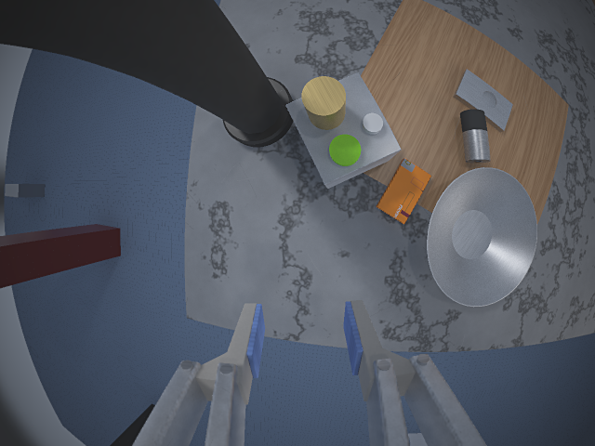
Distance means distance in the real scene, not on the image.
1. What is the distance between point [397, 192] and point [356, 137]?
about 9.3 centimeters
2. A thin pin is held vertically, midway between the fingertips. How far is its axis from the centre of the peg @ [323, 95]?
about 13.8 centimeters
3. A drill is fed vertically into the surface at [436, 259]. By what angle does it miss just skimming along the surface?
about 47°
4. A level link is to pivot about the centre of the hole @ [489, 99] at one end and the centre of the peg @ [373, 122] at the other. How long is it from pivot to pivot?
about 18.7 centimeters
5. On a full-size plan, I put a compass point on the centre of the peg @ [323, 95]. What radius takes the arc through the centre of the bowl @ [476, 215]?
about 21.9 centimeters
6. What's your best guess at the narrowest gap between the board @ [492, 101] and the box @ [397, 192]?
about 11.4 centimeters
